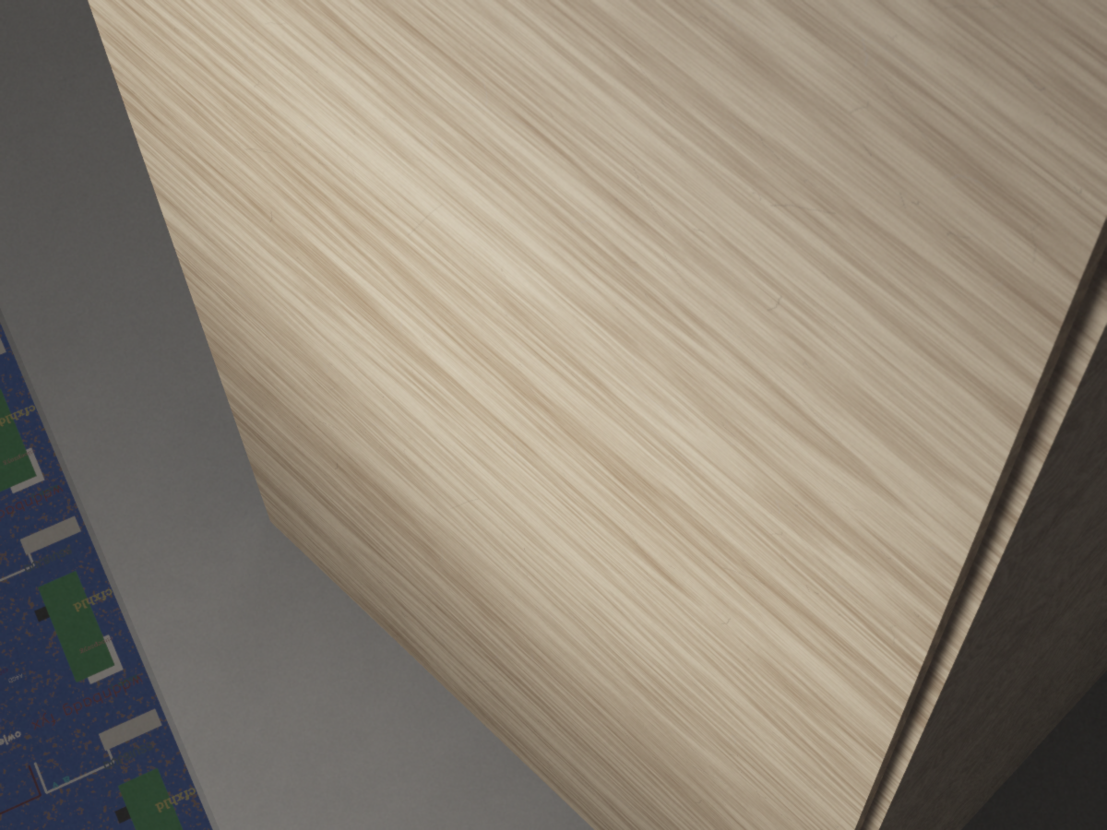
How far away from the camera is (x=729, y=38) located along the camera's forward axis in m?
0.274

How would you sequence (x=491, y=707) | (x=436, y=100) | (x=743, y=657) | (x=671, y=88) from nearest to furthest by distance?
(x=671, y=88), (x=436, y=100), (x=743, y=657), (x=491, y=707)

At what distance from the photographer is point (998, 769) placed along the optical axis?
0.632 metres

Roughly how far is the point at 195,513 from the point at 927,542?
17.10 inches

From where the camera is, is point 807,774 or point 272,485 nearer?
point 807,774

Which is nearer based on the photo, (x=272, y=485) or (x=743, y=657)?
(x=743, y=657)

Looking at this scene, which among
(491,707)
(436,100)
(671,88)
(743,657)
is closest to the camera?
(671,88)

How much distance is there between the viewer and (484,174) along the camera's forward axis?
1.209 ft

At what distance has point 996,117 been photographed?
0.242 m

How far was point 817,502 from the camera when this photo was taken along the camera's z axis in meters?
0.359

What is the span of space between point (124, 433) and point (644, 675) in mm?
291

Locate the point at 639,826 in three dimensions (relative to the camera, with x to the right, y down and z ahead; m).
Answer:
(0.025, 0.118, 0.634)

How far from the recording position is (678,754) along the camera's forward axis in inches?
21.36

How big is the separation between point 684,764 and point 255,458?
0.196m

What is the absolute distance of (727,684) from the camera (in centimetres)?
47.0

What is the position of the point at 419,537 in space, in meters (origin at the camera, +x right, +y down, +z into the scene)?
(-0.036, 0.032, 0.588)

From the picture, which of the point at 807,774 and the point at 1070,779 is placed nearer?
the point at 807,774

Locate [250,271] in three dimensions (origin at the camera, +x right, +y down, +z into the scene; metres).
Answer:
(-0.072, -0.034, 0.526)

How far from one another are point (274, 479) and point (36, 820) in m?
0.853

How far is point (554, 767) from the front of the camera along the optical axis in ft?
2.184

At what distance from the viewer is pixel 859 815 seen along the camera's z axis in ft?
1.523

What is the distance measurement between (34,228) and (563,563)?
352 millimetres

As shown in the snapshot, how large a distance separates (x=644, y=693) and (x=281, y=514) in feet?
0.707
